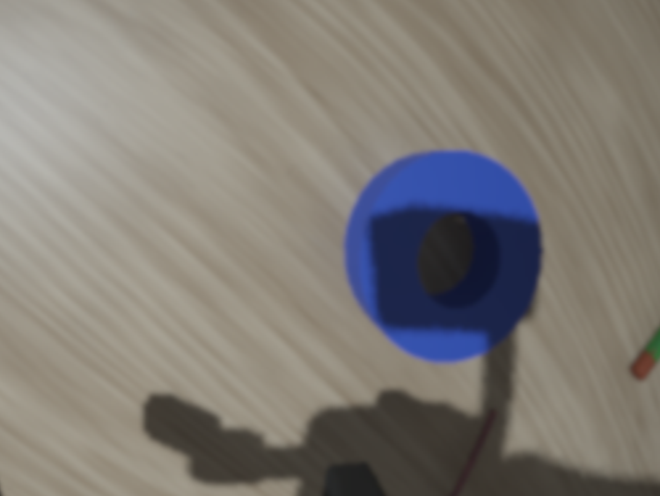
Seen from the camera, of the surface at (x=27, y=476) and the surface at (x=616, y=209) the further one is the surface at (x=616, y=209).
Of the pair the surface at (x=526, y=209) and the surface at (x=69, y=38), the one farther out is the surface at (x=526, y=209).
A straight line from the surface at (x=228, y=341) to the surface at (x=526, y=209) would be 11.4 centimeters long.
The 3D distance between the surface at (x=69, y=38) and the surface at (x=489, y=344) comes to 17.5 centimeters.
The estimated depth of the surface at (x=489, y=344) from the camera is 16.0 centimeters.
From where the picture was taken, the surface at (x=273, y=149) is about 15.1 centimeters away.
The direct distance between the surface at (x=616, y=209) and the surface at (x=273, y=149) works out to 15.3 centimeters.
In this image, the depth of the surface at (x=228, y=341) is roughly 15.7 centimeters.
